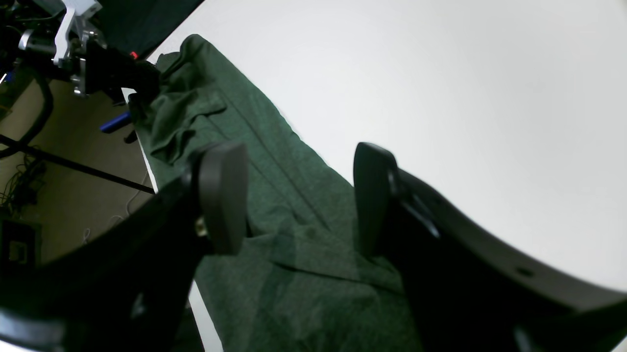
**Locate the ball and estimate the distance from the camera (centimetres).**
Can't see any ball.

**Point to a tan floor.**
74,195

